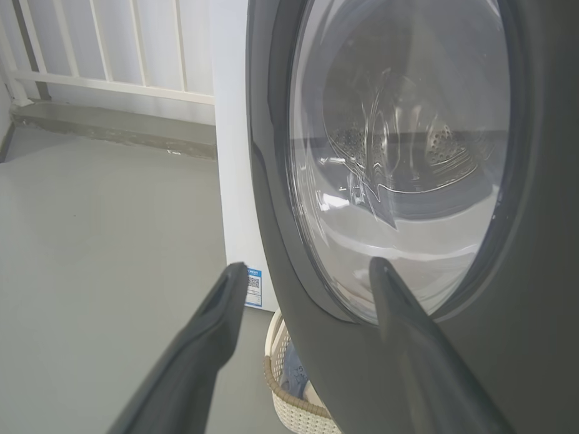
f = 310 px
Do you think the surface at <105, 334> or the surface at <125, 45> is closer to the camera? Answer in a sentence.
The surface at <105, 334> and the surface at <125, 45> differ in depth, and the closer of them is the surface at <105, 334>.

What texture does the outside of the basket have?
A woven texture

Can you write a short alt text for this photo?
A two-fingered gripper in front of a washing machine with a round glass door, with a basket on the grey floor and a white railing behind.

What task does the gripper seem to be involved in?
It seems to be doing a laundry task at a front-loading washing machine.

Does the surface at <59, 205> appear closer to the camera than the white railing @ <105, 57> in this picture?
yes

